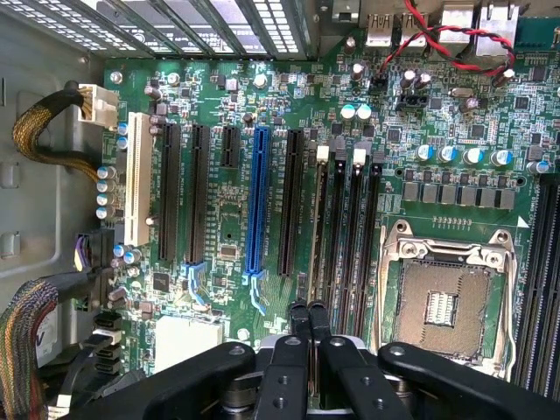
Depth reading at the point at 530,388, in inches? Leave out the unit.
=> 7.8
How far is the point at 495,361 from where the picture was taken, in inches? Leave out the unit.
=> 7.9
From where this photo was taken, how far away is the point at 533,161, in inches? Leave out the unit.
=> 7.5
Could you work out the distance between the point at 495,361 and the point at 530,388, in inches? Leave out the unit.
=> 0.9
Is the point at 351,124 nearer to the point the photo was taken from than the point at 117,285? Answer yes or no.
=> yes
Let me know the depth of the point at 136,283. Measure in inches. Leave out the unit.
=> 9.6
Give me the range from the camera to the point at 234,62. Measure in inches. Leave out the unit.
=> 8.5
